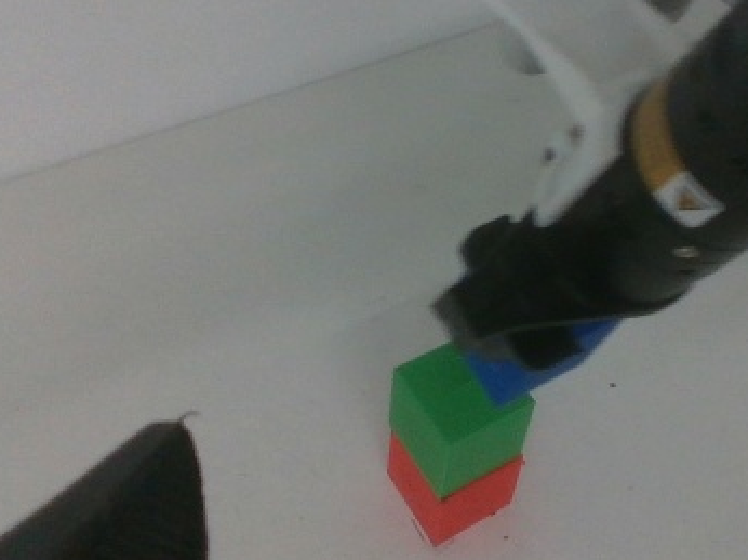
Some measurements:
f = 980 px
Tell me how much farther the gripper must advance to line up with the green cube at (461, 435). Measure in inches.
11.0 in.
